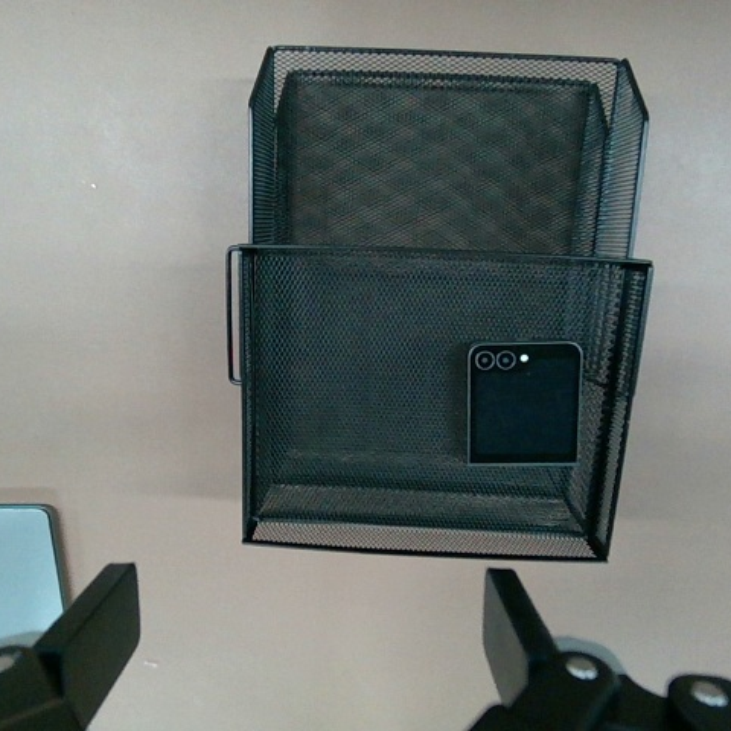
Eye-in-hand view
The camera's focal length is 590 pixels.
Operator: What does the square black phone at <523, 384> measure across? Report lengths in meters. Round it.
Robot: Around 0.07 meters
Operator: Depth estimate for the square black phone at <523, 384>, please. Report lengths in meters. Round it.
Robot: Around 0.38 meters
